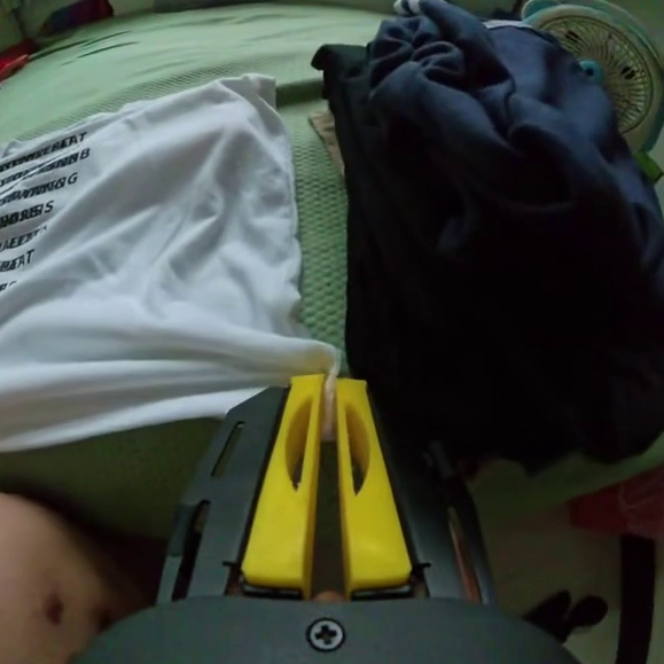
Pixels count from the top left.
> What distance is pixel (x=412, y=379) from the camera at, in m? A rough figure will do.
0.14 metres
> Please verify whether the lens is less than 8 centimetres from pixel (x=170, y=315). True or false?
false
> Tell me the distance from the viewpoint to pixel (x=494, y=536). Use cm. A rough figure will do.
60 centimetres
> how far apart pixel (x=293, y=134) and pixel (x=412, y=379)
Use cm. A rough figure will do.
27 centimetres
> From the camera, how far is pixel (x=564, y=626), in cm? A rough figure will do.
48 centimetres
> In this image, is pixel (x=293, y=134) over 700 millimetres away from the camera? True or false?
false
